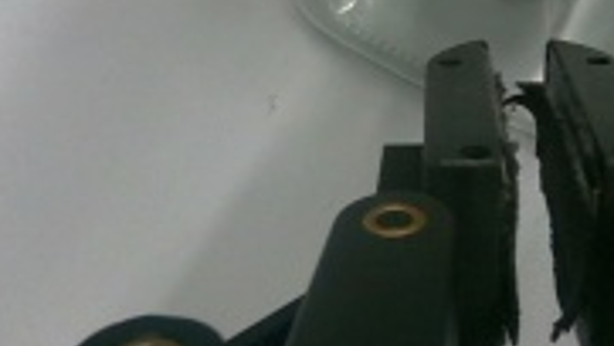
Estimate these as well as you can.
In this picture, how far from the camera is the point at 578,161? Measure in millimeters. about 85 millimeters
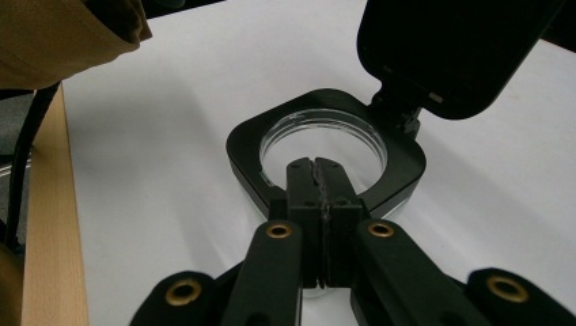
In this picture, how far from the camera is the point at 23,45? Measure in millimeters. about 153 millimeters
